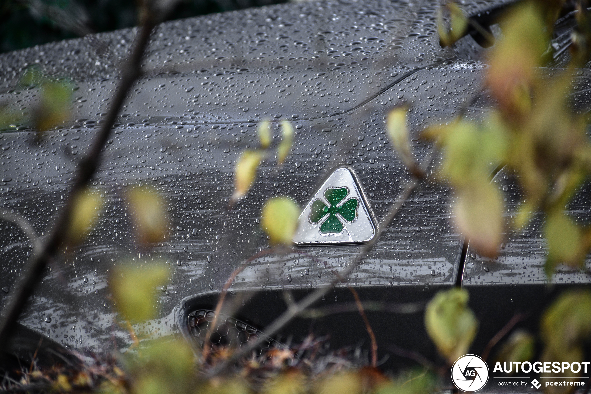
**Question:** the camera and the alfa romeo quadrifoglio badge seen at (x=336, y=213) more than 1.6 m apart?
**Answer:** No

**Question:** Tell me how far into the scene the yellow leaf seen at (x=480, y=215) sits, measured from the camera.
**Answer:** 0.446 m

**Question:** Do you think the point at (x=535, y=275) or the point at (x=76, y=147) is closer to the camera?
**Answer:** The point at (x=535, y=275)

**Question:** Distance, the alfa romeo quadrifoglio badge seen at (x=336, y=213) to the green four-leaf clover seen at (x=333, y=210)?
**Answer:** 0.005 m

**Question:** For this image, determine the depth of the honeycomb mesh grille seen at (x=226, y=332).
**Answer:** 0.742 m

